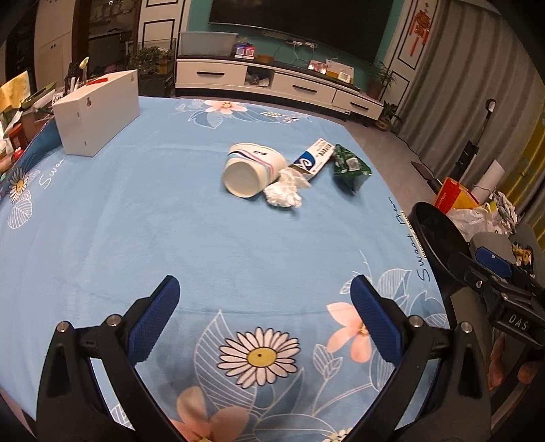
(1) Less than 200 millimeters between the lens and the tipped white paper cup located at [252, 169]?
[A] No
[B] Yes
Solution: A
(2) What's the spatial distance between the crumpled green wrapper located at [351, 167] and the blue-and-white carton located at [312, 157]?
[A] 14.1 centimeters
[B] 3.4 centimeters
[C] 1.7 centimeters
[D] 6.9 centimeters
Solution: D
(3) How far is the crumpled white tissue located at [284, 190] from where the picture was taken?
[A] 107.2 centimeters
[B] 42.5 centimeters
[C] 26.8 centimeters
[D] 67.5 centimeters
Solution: C
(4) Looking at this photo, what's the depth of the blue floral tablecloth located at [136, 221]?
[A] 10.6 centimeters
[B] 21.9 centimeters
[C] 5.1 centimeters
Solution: B
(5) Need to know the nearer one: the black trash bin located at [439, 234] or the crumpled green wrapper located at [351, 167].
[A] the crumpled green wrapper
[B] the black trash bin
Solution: A
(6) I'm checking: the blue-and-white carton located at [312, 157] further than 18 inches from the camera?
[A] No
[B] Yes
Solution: A
